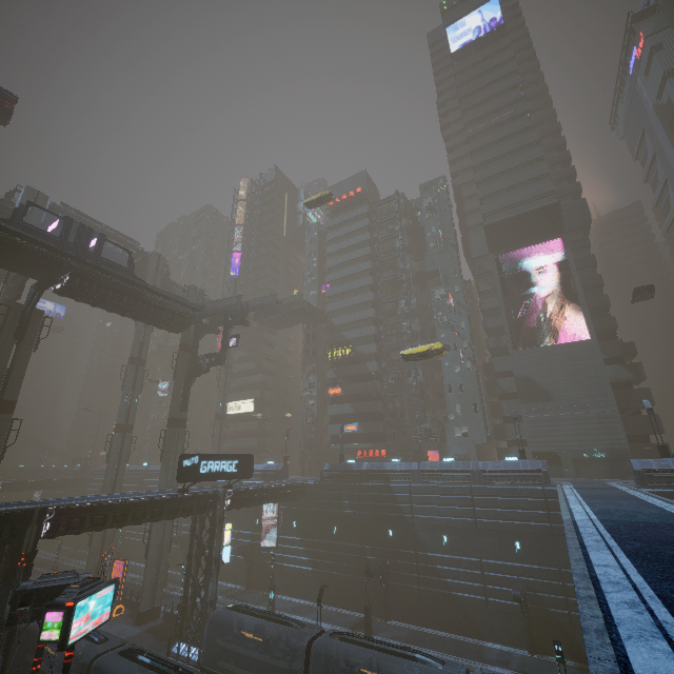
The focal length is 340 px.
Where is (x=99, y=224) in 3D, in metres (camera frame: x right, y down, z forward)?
(-34.64, -16.36, 49.16)

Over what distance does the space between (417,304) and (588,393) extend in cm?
2525

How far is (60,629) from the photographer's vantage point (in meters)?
12.6

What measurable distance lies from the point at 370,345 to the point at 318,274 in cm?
2070

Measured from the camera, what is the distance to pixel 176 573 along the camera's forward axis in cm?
4688

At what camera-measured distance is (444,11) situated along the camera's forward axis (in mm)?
60250

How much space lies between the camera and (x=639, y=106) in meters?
62.0

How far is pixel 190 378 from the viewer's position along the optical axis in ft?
131

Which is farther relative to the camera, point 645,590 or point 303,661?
point 303,661

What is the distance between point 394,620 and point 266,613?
56.6 ft

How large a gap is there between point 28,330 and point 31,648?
22.7 m

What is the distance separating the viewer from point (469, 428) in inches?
1775

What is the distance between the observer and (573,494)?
21109 mm

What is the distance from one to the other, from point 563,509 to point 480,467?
61.7 feet

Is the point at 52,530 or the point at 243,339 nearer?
the point at 52,530

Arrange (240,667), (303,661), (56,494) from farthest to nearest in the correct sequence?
1. (56,494)
2. (240,667)
3. (303,661)

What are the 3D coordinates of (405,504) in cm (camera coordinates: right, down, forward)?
(706, 1718, 3447)

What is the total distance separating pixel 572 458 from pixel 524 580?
15873mm

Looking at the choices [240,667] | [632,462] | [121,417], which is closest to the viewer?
[240,667]

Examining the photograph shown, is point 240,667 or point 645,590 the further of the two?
point 240,667

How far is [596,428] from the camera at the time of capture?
122 feet

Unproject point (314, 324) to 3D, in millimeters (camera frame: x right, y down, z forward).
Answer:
(-4201, -2247, 62531)

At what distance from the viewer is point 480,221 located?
179 feet
